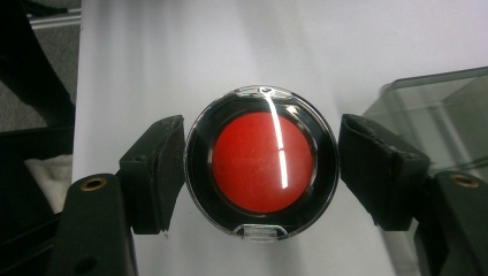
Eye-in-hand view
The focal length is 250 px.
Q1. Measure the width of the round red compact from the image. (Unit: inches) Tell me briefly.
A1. The span of the round red compact from edge to edge is 2.1 in.

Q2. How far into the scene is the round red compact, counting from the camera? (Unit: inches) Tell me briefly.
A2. Measured from the camera, the round red compact is 3.4 in away.

